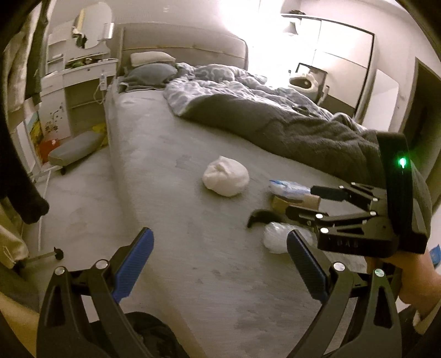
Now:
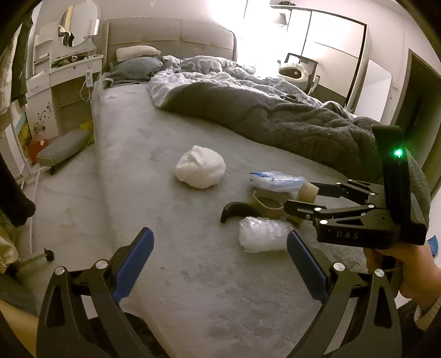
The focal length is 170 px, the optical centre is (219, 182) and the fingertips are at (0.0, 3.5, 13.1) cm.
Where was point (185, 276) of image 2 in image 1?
[217, 274]
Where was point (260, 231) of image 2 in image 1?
[283, 234]
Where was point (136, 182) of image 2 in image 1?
[164, 188]
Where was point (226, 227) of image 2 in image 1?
[252, 231]
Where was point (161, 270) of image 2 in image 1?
[193, 270]
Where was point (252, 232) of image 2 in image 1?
[276, 235]
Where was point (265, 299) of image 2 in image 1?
[287, 295]
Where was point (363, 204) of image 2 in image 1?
[365, 210]
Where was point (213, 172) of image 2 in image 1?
[239, 182]
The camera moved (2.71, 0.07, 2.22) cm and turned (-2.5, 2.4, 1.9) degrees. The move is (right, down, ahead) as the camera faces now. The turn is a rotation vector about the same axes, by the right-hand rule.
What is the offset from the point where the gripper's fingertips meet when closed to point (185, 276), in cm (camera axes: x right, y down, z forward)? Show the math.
In image 1: (217, 274)
Lens distortion: too large to triangulate
Estimated depth ≈ 15.0 cm
Right of the camera ≈ -3.3 cm
Down from the camera ≈ 9.4 cm
Offset = (right, down, depth) − fingertips = (-3.3, 9.4, 15.0) − (0.0, 3.5, 13.1) = (-3.3, 5.9, 1.9) cm
Between the fingers? no
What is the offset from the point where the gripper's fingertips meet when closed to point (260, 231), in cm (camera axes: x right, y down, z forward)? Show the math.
In image 1: (283, 234)
Lens distortion: too large to triangulate
Estimated depth ≈ 16.0 cm
Right of the camera ≈ 4.1 cm
Down from the camera ≈ 4.8 cm
Offset = (right, down, depth) − fingertips = (4.1, 4.8, 16.0) − (0.0, 3.5, 13.1) = (4.1, 1.3, 2.9) cm
Between the fingers? no
